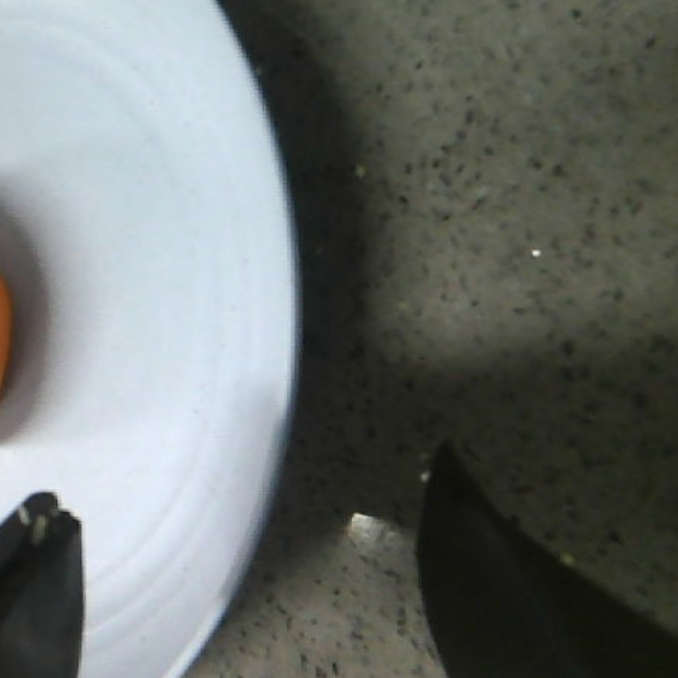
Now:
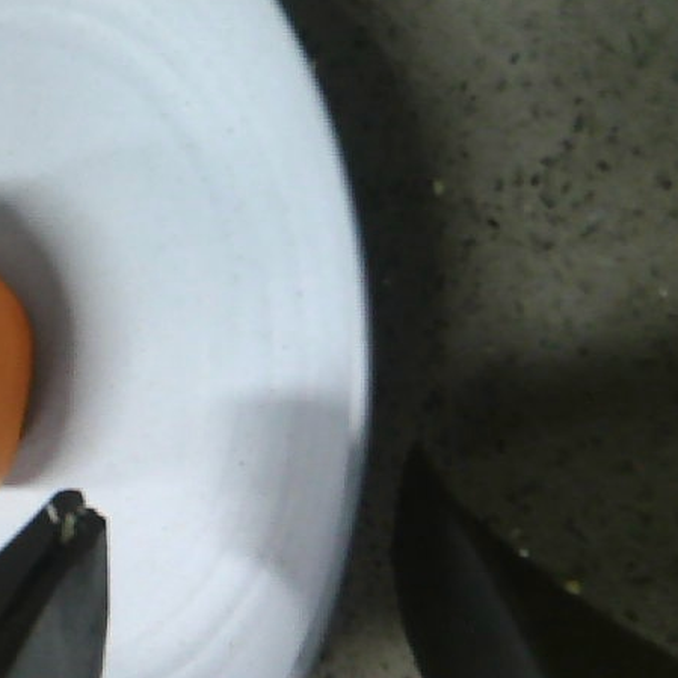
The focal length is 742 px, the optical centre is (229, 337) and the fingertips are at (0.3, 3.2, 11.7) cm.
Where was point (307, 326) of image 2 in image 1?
[252, 290]
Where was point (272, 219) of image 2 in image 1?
[222, 199]
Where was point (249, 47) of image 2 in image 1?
[203, 54]
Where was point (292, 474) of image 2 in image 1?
[238, 416]
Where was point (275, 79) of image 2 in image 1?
[224, 78]
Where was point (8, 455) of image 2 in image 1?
out of view
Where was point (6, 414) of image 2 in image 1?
out of view
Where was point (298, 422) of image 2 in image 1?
[244, 371]
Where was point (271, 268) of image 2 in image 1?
[221, 242]
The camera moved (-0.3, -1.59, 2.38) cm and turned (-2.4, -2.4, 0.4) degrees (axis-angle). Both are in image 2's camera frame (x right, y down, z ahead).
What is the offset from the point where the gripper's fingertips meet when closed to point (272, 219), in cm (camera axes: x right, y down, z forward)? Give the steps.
Match in image 1: (222, 199)
Lens distortion: small
Without the rotation = (222, 199) rotated by (2.4, 2.4, -0.4) degrees = (252, 166)
Parallax in y = 166 - 219 = -53 px
Pixels from centre = 166 - 337 = -171 px
Depth = (focal length * move down - pixels from centre * move ahead) / parallax = (742 * (-1.59) - (-171) * 2.38) / (-53) = (-1179.78 - (-406.98)) / (-53) = -772.8 / (-53) = 14.6 cm
Right of the camera = (x - centre x) * depth / focal length = (272 - 229) * 14.6 / 742 = 0.8 cm
Down from the camera = (y - centre y) * depth / focal length = (219 - 337) * 14.6 / 742 = -2.3 cm
Offset = (right, down, depth) - fingertips = (0.8, -2.3, 14.6) - (0.3, 3.2, 11.7) = (0.5, -5.5, 2.9) cm
Between the fingers? no
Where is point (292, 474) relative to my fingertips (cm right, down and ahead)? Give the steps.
Match in image 1: (238, 416)
Lens distortion: small
Without the rotation = (238, 416) rotated by (2.4, 2.4, -0.4) degrees = (269, 385)
Parallax in y = 385 - 474 = -89 px
Pixels from centre = 385 - 337 = 48 px
Depth = (focal length * move down - pixels from centre * move ahead) / parallax = (742 * (-1.59) - 48 * 2.38) / (-89) = (-1179.78 - 114.24) / (-89) = -1294.02 / (-89) = 14.5 cm
Right of the camera = (x - centre x) * depth / focal length = (292 - 229) * 14.5 / 742 = 1.2 cm
Down from the camera = (y - centre y) * depth / focal length = (474 - 337) * 14.5 / 742 = 2.7 cm
Offset = (right, down, depth) - fingertips = (1.2, 2.7, 14.5) - (0.3, 3.2, 11.7) = (0.9, -0.5, 2.8) cm
Between the fingers? no
